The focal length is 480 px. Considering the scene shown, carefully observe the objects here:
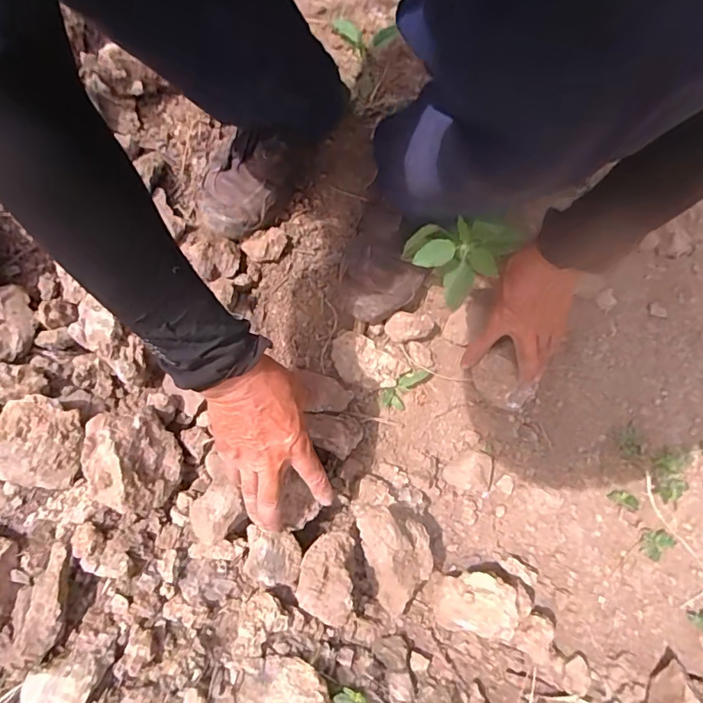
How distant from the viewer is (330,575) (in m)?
0.432

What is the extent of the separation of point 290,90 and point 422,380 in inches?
13.75

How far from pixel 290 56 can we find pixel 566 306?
375 millimetres

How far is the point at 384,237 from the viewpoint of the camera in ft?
1.944

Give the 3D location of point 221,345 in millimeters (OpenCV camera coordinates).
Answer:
(-96, -4, 349)

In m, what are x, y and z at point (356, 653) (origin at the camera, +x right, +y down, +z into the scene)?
(0.004, 0.305, 0.464)

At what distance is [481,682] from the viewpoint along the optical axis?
0.503 meters

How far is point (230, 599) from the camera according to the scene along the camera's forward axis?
44.9 centimetres

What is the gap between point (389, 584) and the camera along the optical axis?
0.466 m

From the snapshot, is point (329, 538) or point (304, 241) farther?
point (304, 241)

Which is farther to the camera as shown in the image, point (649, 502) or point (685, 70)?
point (649, 502)

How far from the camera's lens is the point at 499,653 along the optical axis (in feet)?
1.696

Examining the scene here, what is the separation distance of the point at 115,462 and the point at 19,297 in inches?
9.20

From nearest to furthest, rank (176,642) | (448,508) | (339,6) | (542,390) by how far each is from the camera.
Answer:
1. (176,642)
2. (448,508)
3. (542,390)
4. (339,6)

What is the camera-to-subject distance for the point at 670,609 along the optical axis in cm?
55.4

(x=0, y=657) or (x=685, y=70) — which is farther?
(x=0, y=657)

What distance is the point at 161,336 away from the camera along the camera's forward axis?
33.0cm

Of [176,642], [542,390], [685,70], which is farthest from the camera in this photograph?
[542,390]

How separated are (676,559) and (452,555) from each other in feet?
0.881

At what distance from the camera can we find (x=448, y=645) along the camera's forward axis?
0.511 m

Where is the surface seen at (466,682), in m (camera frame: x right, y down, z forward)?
(0.122, 0.354, 0.497)

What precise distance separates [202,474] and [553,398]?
442mm

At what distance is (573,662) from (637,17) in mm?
560
